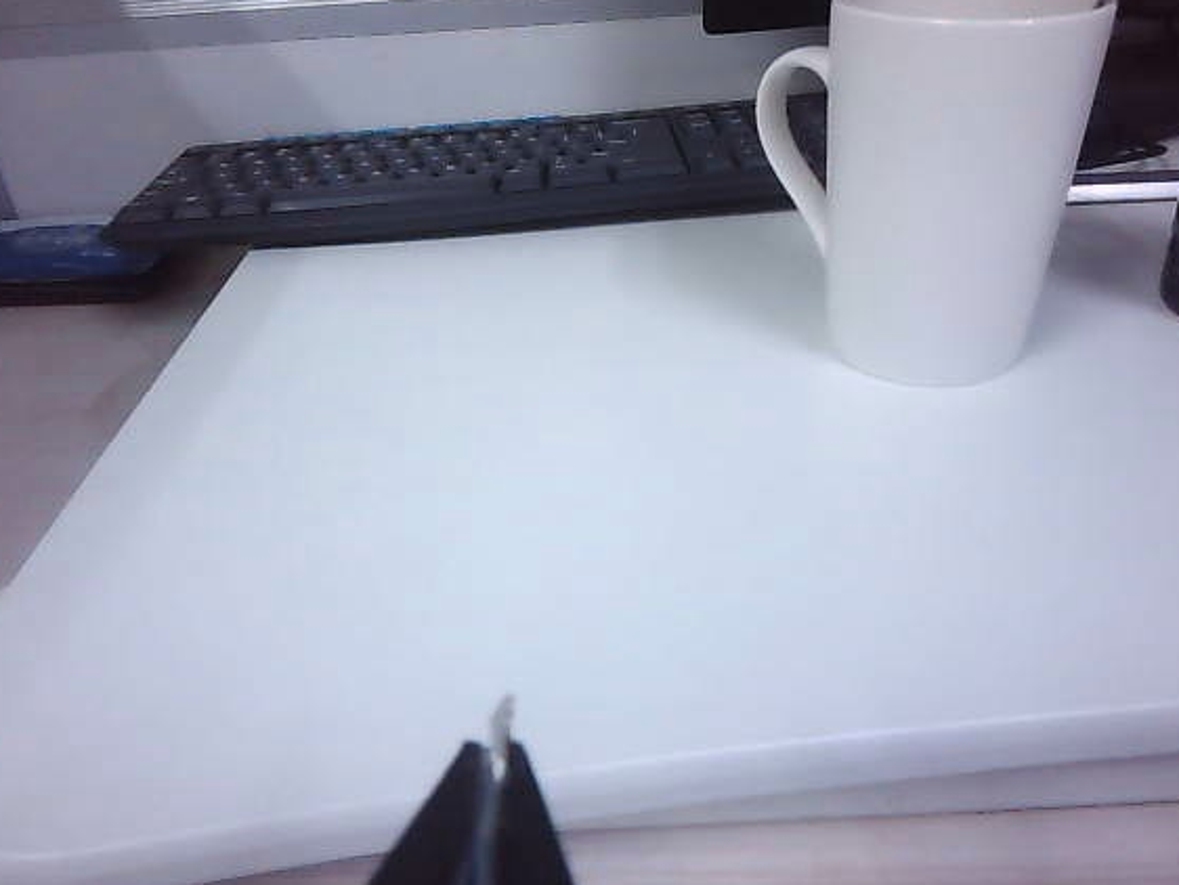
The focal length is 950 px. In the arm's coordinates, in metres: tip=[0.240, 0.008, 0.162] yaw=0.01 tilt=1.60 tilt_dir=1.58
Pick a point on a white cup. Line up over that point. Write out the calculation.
White cup: at (951, 183)
Spot straight below the gripper: below the image
Offset right in the image ~ 0.117 m
Offset up in the image ~ 0.226 m
Image right, in the arm's axes = (cos(yaw), sin(yaw)) = (cos(0.01), sin(0.01)) = (1.000, 0.010)
Image up, in the arm's axes = (-sin(yaw), cos(yaw)) = (-0.010, 1.000)
Move = offset right * image right + offset up * image up = 0.117 * (1.000, 0.010) + 0.226 * (-0.010, 1.000) = (0.115, 0.227) m
Target = tip + move = (0.240, 0.008) + (0.115, 0.227) = (0.355, 0.235) m
Distance to move = sqrt(0.115**2 + 0.227**2) = 0.254 m
Lined up to begin with (within 0.02 m)? 0.254 >= 0.02, so no
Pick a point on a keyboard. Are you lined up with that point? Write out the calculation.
Keyboard: at (470, 173)
Spot straight below the gripper: below the image
Offset right in the image ~ -0.061 m
Offset up in the image ~ 0.428 m
Image right, in the arm's axes = (cos(yaw), sin(yaw)) = (cos(0.01), sin(0.01)) = (1.000, 0.010)
Image up, in the arm's axes = (-sin(yaw), cos(yaw)) = (-0.010, 1.000)
Move = offset right * image right + offset up * image up = -0.061 * (1.000, 0.010) + 0.428 * (-0.010, 1.000) = (-0.065, 0.427) m
Target = tip + move = (0.240, 0.008) + (-0.065, 0.427) = (0.175, 0.435) m
Distance to move = sqrt((-0.065)**2 + 0.427**2) = 0.432 m
Lined up (within 0.02 m)? 0.432 >= 0.02, so no
